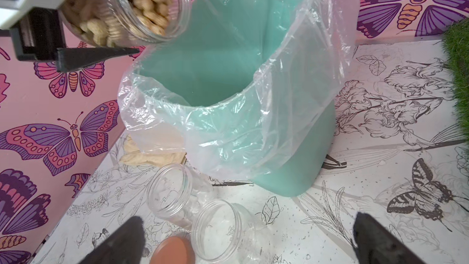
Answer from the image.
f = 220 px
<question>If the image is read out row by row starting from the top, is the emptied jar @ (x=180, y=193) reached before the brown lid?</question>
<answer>yes</answer>
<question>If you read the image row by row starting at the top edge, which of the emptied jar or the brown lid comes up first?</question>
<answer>the emptied jar</answer>
